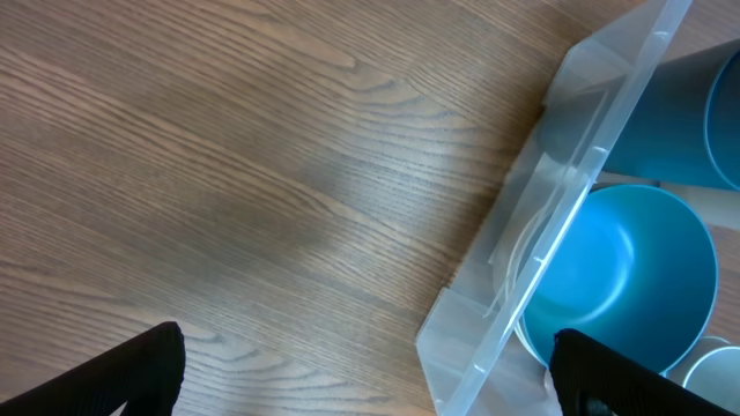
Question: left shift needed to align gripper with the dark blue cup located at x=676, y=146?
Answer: No

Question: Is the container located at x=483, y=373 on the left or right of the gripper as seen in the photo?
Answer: Right

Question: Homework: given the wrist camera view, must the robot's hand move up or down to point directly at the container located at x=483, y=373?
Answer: Down

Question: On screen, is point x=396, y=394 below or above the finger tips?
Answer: Below

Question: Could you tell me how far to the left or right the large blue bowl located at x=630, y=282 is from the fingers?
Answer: 24.9 centimeters to the right

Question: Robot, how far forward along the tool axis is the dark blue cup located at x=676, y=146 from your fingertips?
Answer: 14.1 centimeters

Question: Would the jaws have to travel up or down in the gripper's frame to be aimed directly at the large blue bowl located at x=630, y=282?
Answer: Down

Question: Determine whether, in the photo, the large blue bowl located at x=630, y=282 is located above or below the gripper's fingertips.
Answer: Above

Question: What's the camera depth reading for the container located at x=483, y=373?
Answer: 24.1 centimeters

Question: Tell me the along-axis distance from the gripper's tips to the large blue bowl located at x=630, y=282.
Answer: 22.0 centimeters

